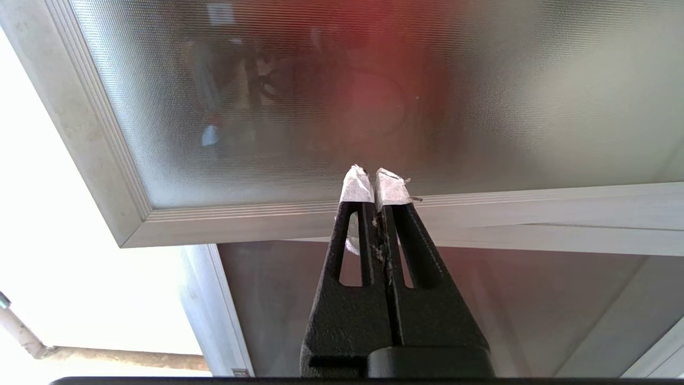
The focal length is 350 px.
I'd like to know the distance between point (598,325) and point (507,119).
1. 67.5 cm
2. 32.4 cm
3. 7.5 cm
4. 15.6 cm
2.
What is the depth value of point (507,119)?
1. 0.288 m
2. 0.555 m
1.
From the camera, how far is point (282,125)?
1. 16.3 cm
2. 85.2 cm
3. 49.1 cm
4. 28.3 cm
4.
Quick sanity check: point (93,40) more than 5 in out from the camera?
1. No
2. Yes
2.
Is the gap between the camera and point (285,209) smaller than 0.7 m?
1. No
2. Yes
2.
